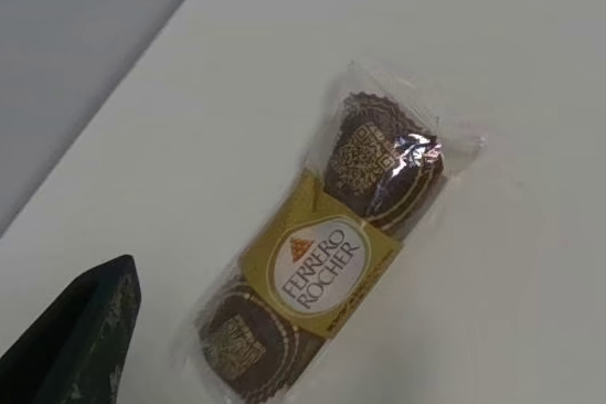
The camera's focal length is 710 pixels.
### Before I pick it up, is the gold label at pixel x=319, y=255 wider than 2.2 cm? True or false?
True.

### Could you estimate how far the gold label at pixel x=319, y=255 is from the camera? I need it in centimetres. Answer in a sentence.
The camera sees the gold label at pixel x=319, y=255 at a depth of 23 cm.

